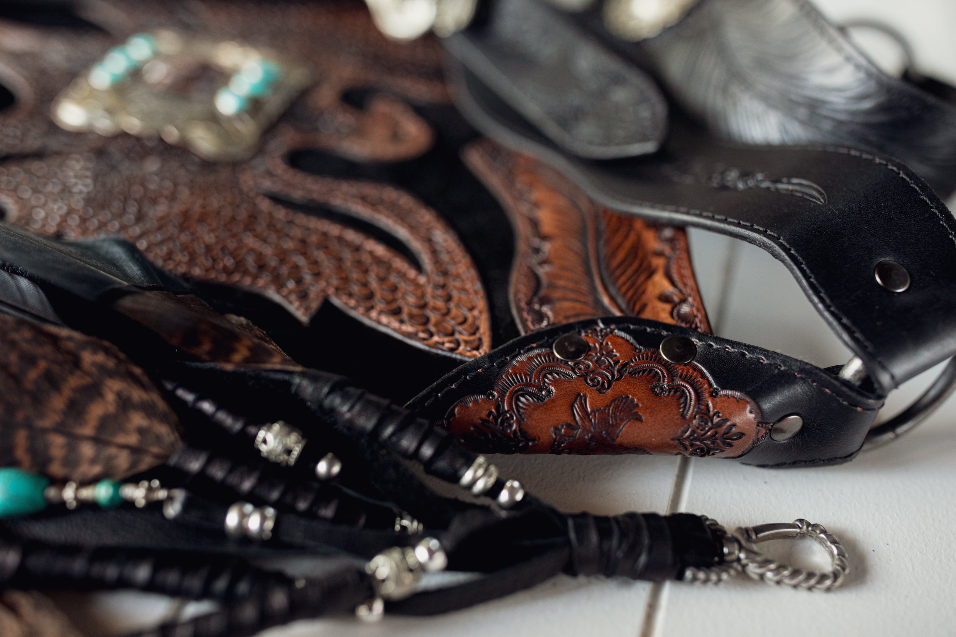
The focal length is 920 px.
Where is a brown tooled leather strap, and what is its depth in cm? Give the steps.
Pixel: (584, 250)
Edges: (464, 155), (708, 332)
Size in the image = sqrt((708 - 464)**2 + (332 - 155)**2) = 301 px
Physical size ~ 7.1 cm
Depth = focal length * physical size / size in the image = 920 * 7.1 / 301 = 21.7 cm
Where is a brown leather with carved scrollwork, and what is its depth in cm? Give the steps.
Pixel: (605, 407)
Edges: (459, 401), (757, 410)
Size in the image = sqrt((757 - 459)**2 + (410 - 401)**2) = 298 px
Physical size ~ 5.5 cm
Depth = focal length * physical size / size in the image = 920 * 5.5 / 298 = 17.0 cm
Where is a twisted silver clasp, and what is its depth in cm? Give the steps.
Pixel: (771, 567)
Edges: (687, 569), (846, 558)
Size in the image = sqrt((846 - 687)**2 + (569 - 558)**2) = 159 px
Physical size ~ 2.8 cm
Depth = focal length * physical size / size in the image = 920 * 2.8 / 159 = 16.2 cm
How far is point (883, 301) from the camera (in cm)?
16.5
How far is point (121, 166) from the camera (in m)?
0.25
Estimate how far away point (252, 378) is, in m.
0.16
